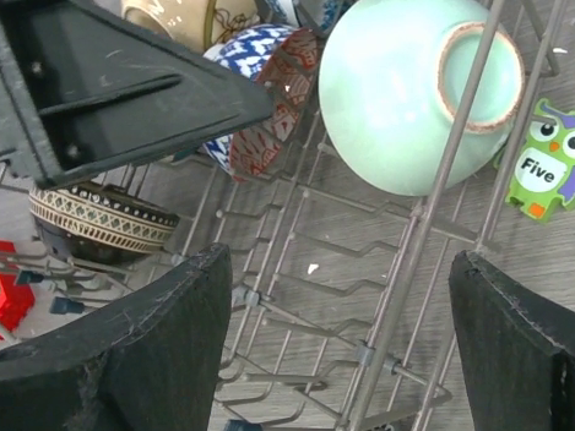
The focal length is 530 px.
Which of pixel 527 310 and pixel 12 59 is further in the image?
pixel 12 59

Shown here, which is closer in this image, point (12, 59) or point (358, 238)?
point (12, 59)

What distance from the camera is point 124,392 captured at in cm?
8.4

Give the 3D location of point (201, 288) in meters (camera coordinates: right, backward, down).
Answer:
(-0.019, -0.123, 0.016)

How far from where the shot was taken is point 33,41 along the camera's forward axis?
0.626 ft

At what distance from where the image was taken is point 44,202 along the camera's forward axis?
1.288ft

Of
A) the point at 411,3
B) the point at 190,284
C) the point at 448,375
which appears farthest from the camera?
the point at 448,375

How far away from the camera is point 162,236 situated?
42.3 cm

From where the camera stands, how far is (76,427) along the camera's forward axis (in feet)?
0.23

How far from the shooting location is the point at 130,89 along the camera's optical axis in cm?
19.4

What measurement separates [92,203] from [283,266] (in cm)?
14.9

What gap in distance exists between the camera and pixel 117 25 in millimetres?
190

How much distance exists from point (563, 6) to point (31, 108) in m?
0.33

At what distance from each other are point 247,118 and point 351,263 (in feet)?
0.71

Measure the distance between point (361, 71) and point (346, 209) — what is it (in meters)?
0.17

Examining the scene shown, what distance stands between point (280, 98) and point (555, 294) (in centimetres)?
21.7

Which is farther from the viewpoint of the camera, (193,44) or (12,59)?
(193,44)

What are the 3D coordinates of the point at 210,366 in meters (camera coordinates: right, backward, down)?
(-0.018, -0.130, 0.036)

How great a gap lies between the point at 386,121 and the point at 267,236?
216 mm

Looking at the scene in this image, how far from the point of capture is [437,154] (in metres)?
0.25

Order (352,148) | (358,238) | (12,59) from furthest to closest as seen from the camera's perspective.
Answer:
(358,238) > (352,148) > (12,59)

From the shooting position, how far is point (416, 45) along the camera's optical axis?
0.776 feet

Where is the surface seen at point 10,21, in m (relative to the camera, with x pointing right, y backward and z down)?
(-0.092, -0.187, -0.066)
